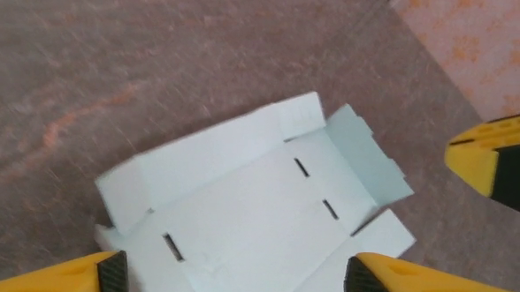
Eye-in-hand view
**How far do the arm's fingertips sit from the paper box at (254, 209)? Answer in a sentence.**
The fingertips are 17.8cm from the paper box at (254, 209).

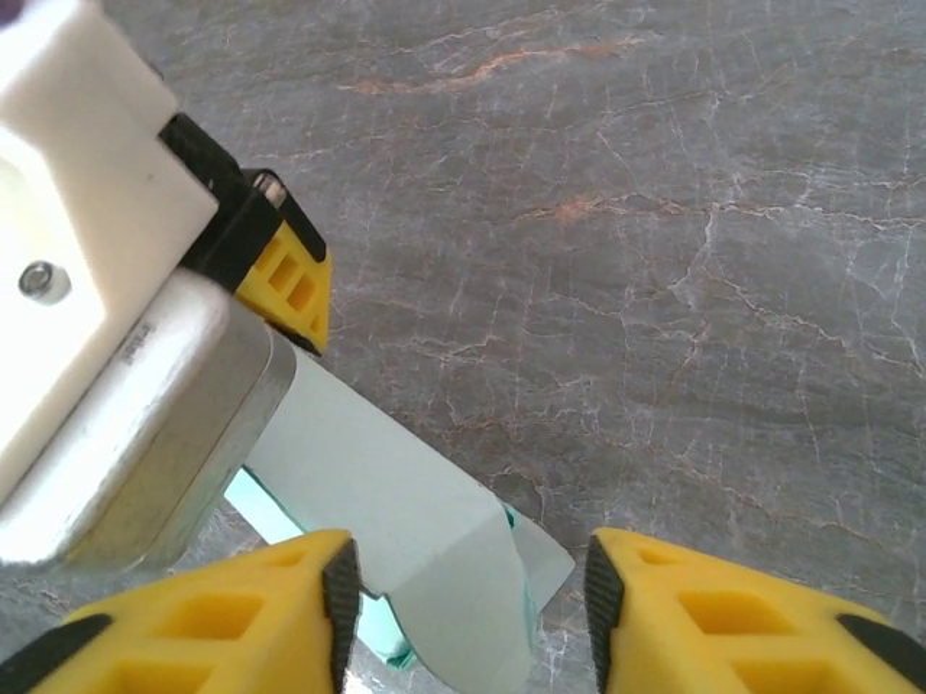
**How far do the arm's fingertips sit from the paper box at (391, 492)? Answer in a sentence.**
The fingertips are 3.4cm from the paper box at (391, 492).

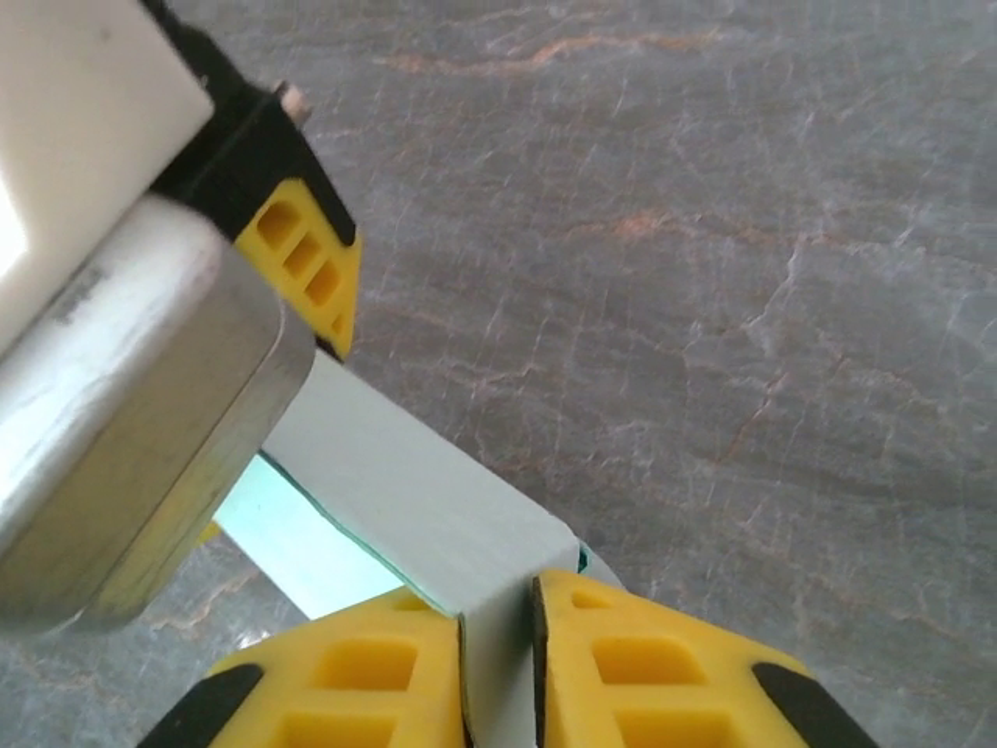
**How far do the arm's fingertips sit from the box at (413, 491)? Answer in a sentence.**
The fingertips are 2.2cm from the box at (413, 491).

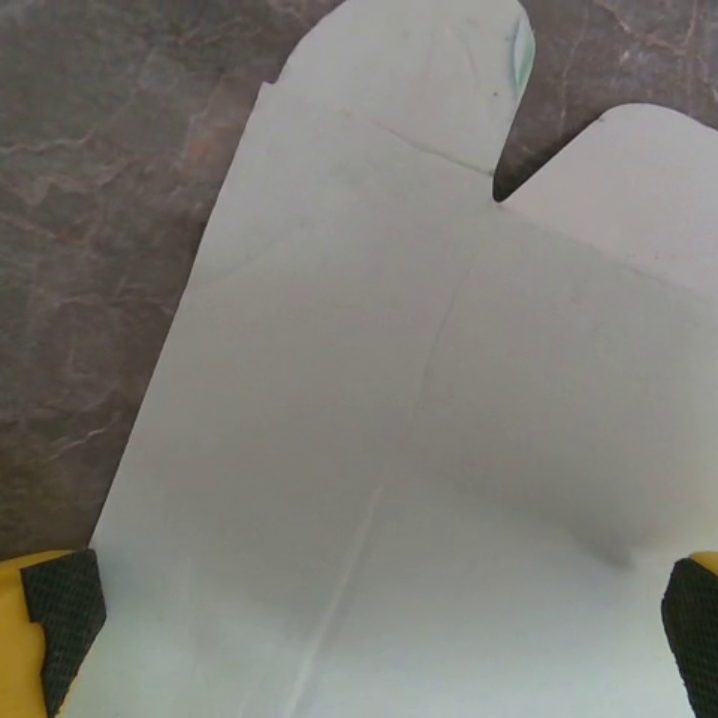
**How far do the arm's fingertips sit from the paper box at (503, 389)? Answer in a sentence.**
The fingertips are 4.0cm from the paper box at (503, 389).

